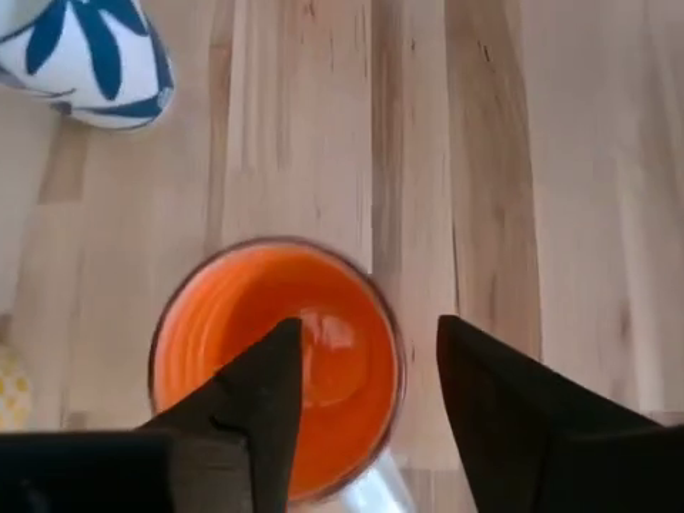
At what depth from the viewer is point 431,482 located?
0.233m

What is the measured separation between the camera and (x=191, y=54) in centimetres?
29.1

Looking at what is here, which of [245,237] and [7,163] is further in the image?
[7,163]

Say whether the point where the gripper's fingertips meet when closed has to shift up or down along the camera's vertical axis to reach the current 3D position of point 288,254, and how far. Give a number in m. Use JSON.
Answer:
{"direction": "up", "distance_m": 0.020}

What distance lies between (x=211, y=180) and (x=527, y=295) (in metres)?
0.190

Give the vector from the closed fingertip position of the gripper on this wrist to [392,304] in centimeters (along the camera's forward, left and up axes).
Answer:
(14.1, -1.9, -0.7)

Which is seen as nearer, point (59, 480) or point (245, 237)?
point (59, 480)

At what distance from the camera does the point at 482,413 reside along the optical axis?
0.264 ft

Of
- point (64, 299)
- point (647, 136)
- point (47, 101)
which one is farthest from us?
point (64, 299)

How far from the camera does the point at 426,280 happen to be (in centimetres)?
25.0

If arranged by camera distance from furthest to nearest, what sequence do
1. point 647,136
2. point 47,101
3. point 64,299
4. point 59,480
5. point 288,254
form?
point 64,299
point 647,136
point 47,101
point 288,254
point 59,480

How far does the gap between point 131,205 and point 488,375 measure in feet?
0.841

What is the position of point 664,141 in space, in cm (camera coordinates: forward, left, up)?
(24.8, -17.2, 6.1)

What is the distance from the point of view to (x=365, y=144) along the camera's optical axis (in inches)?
10.51

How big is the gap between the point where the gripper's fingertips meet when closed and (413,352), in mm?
142

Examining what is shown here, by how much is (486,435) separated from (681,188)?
234 mm

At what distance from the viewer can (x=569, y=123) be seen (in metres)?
0.256

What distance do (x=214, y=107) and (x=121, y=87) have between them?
57mm

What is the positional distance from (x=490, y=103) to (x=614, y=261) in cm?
10.8

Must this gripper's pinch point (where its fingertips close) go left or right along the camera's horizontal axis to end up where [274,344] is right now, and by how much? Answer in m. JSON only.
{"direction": "left", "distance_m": 0.020}

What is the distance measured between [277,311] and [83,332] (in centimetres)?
14.4

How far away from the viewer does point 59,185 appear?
0.937 ft

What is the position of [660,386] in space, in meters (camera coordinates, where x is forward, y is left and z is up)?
(0.229, -0.157, -0.064)

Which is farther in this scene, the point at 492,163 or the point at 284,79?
the point at 284,79

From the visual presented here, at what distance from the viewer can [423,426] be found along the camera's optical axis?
238 mm

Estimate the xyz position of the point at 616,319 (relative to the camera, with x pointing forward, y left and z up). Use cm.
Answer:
(23.7, -13.9, -3.2)

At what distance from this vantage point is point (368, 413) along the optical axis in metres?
0.155
